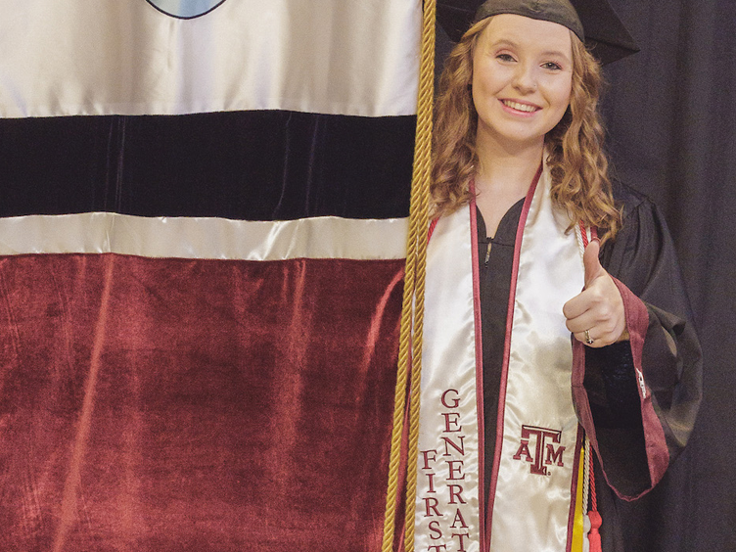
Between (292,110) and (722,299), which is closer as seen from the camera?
(292,110)

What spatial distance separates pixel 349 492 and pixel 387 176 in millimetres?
453

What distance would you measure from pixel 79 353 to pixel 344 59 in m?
0.60

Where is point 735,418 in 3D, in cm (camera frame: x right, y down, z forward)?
(78, 30, 204)

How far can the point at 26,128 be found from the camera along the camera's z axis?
4.85 ft

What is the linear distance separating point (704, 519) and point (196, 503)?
118 centimetres

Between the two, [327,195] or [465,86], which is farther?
[465,86]

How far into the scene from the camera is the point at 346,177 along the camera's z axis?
4.45 ft

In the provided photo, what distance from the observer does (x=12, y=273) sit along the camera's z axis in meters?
1.49

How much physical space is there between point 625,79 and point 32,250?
1.30 m

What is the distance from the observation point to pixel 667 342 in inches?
61.0

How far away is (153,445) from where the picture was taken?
1440mm

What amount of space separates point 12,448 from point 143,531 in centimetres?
24

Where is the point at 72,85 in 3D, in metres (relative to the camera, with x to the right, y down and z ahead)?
(-0.45, -0.29, 1.46)

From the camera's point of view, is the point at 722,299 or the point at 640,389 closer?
the point at 640,389

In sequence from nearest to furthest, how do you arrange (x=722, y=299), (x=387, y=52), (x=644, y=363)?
(x=387, y=52) < (x=644, y=363) < (x=722, y=299)

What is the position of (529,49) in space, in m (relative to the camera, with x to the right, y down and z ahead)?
(0.27, -0.38, 1.61)

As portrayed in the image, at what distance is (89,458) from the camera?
1.46 meters

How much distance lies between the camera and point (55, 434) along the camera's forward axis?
4.85 feet

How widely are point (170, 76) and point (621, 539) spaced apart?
109cm

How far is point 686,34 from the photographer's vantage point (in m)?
2.02

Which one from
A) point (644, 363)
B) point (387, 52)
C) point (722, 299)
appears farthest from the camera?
point (722, 299)

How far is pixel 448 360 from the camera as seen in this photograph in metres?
1.63
